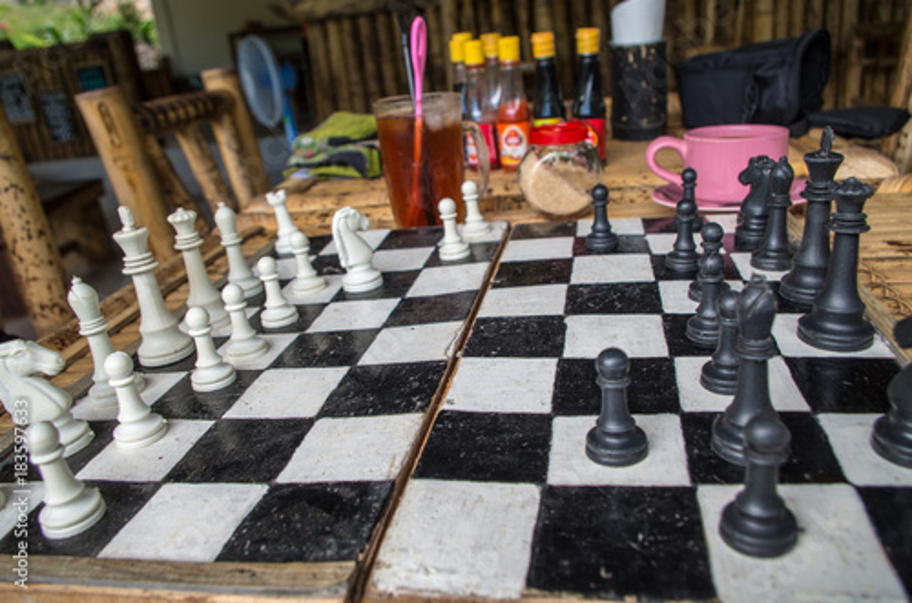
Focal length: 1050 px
Which lies at a shorter distance from the camera: the spot at (x=460, y=474) or the pink ceramic mug?
the spot at (x=460, y=474)
Compute the depth of the sauce bottle near (x=511, y=106) in camera coordinates.
1124 millimeters
What's the camera's distance to the spot at (x=424, y=146)?
960 millimeters
Let me know the depth of the spot at (x=619, y=485).
576 millimeters
Compute the depth of the spot at (x=455, y=485) in camera coordinates.
588 millimeters
